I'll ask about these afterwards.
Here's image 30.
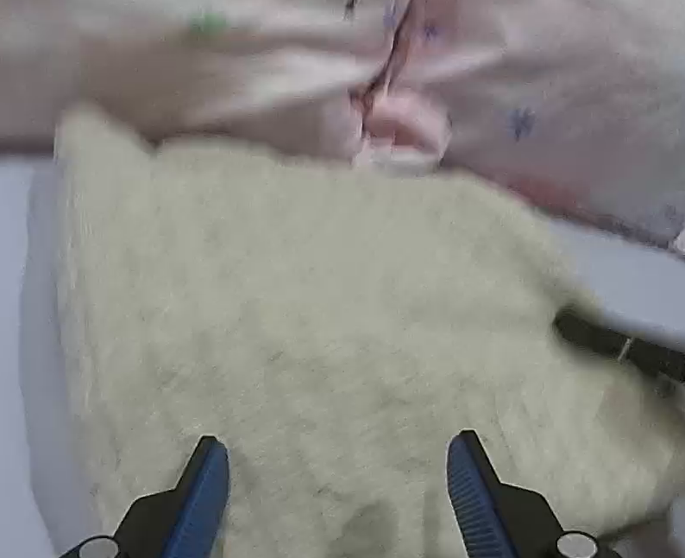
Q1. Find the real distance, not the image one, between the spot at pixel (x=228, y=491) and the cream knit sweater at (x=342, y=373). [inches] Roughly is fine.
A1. 2

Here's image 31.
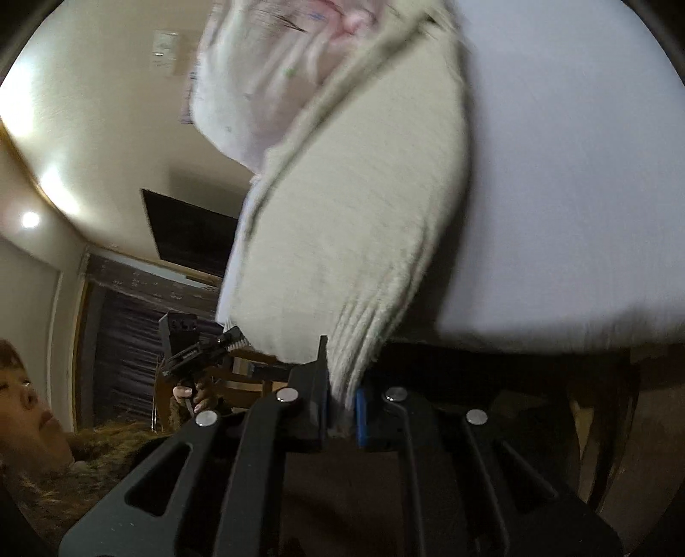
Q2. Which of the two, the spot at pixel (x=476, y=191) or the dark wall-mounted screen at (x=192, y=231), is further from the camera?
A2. dark wall-mounted screen at (x=192, y=231)

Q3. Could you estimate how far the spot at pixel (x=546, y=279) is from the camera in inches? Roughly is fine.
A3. 3

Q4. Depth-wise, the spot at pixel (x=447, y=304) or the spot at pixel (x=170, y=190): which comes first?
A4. spot at pixel (x=447, y=304)

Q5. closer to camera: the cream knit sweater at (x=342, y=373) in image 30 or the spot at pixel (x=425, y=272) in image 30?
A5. cream knit sweater at (x=342, y=373) in image 30

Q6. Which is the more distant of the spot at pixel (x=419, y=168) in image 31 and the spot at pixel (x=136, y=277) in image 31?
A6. spot at pixel (x=136, y=277) in image 31

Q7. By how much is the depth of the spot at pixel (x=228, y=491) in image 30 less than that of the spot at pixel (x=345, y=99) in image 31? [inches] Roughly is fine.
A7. 7

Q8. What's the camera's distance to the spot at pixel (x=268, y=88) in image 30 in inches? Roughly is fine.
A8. 11

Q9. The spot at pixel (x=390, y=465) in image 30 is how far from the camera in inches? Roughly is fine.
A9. 6

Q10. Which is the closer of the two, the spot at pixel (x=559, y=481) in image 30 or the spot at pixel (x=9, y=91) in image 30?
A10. spot at pixel (x=559, y=481) in image 30

